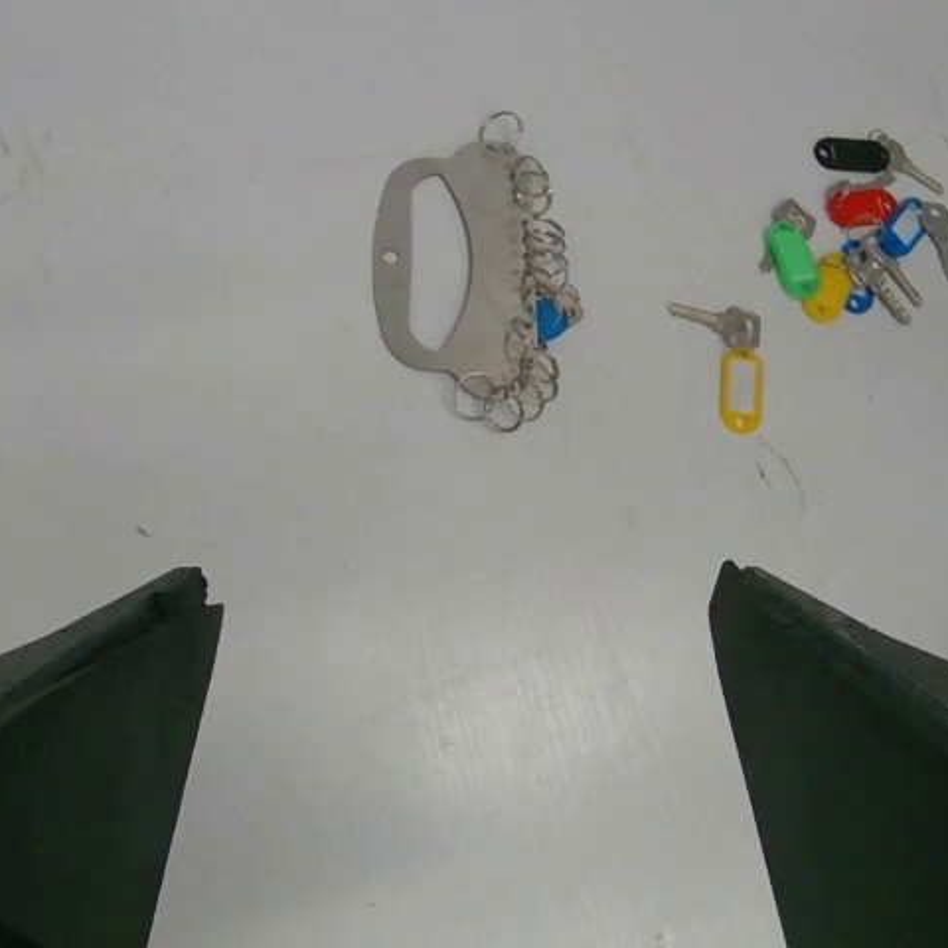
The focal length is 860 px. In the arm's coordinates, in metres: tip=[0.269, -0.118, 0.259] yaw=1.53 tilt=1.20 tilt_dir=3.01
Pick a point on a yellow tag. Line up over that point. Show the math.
Yellow tag: pixel (739, 386)
Where the gripper would land: (362, 693)
Offset right in the picture ≈ 0.194 m
Offset up in the picture ≈ 0.162 m
Picture right, in the arm's axes = (cos(yaw), sin(yaw)) = (cos(1.53), sin(1.53)) = (0.041, 0.999)
Picture up, in the arm's axes = (-sin(yaw), cos(yaw)) = (-0.999, 0.041)
Move = offset right × picture right + offset up × picture up = 0.194 × (0.041, 0.999) + 0.162 × (-0.999, 0.041) = (-0.154, 0.200) m
Target = tip + move = (0.269, -0.118) + (-0.154, 0.200) = (0.115, 0.082) m
Length of the move = √((-0.154)² + 0.200²) = 0.252 m
Lined up to begin with (within 0.02 m)? 0.252 ≥ 0.02, so no
